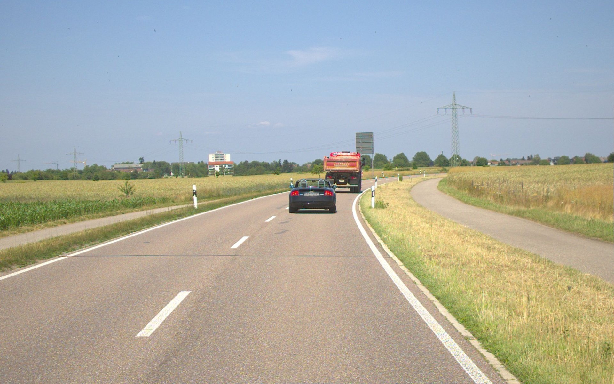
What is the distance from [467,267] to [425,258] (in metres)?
1.87

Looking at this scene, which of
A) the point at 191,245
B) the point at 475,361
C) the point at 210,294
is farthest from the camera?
the point at 191,245

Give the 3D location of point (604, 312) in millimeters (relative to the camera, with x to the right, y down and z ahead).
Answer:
(3427, 1412, 12535)

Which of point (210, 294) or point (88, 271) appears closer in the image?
point (210, 294)

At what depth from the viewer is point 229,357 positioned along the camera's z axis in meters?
9.13

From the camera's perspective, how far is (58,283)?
49.5ft

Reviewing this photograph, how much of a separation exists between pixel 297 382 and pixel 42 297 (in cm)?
616

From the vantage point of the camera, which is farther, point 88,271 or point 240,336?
point 88,271

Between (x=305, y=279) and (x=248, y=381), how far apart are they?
7.53m

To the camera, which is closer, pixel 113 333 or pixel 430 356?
pixel 430 356

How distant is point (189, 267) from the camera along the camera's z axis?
17539mm

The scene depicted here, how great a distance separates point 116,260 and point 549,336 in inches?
402

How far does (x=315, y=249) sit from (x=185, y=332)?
1109 cm

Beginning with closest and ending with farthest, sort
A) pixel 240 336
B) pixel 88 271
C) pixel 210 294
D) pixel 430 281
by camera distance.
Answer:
1. pixel 240 336
2. pixel 210 294
3. pixel 430 281
4. pixel 88 271

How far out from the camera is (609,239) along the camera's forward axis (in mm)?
29130

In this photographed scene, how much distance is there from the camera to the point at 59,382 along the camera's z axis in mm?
8005

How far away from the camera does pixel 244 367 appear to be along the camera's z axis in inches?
337

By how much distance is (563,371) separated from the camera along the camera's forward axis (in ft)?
27.3

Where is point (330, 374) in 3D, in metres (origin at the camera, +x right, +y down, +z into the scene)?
(0.19, 1.42, 8.42)

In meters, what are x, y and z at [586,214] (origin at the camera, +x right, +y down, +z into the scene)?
(10.10, 0.93, 39.33)

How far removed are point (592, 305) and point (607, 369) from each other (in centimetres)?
499

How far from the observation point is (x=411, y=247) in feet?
71.2

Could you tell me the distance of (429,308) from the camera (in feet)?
41.1
